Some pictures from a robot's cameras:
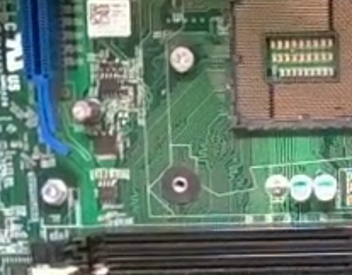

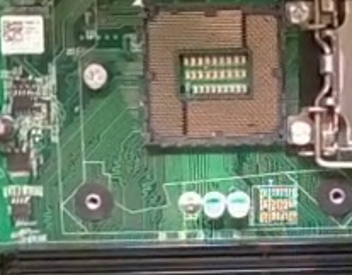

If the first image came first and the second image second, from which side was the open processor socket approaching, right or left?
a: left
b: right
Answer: b
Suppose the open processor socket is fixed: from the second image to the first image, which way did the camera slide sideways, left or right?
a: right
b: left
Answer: b
